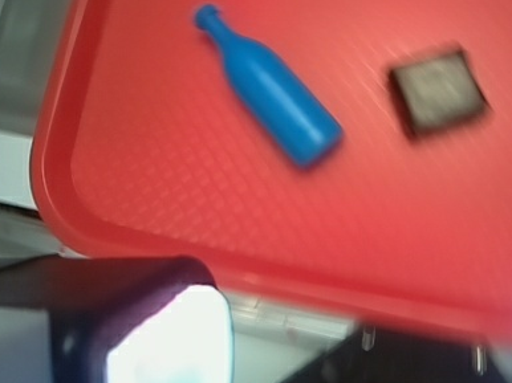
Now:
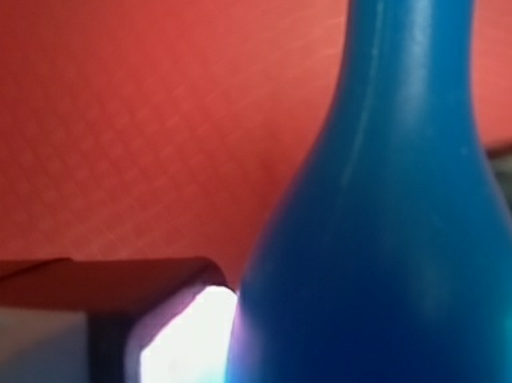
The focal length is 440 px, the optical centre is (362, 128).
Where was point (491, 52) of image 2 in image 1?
[421, 9]
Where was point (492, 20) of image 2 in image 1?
out of view
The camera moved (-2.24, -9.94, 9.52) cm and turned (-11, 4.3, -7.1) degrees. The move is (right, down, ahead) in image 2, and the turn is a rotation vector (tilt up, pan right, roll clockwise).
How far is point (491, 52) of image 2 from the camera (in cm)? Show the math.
Same point in image 1: (421, 9)
Lens distortion: small
With the camera's turn undone = (421, 9) rotated by (11, -4.3, 7.1) degrees = (411, -79)
Disparity in y = -79 − 52 = -131 px
Pixels from centre = -79 − 128 = -207 px
Depth = (focal length × move down − pixels from centre × move ahead) / disparity = (440 × (-9.94) − (-207) × 9.52) / (-131) = (-4373.6 − (-1970.64)) / (-131) = -2402.96 / (-131) = 18.3 cm
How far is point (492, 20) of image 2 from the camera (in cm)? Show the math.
Same point in image 1: out of view, so can't triangulate
Depth ≈ 18.3 cm
